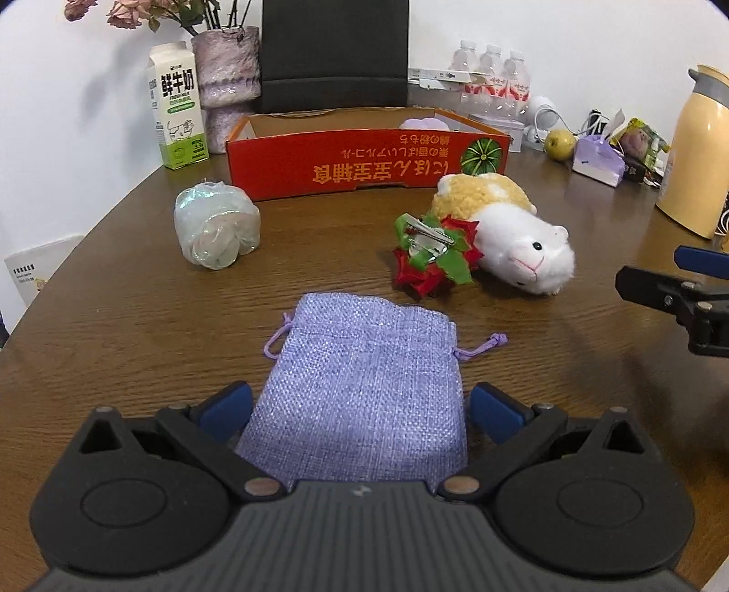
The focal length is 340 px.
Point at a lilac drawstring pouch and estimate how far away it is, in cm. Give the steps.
Pixel: (359, 387)
Opposite edges: (263, 389), (463, 390)
Size in pixels = sqrt((463 - 263)**2 + (390 - 389)**2) = 200 px
Real size ~ 9.4 cm
Distance from the camera = focal length * real size / size in pixels = 340 * 9.4 / 200 = 16.0 cm
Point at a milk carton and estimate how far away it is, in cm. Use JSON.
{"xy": [175, 109], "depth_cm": 43.9}
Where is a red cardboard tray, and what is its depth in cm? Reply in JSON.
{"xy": [364, 169], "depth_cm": 35.1}
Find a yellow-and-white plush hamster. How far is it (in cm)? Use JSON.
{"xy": [505, 228], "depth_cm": 20.5}
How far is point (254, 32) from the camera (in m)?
0.43
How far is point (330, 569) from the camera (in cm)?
3.8
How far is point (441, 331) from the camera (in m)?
0.18
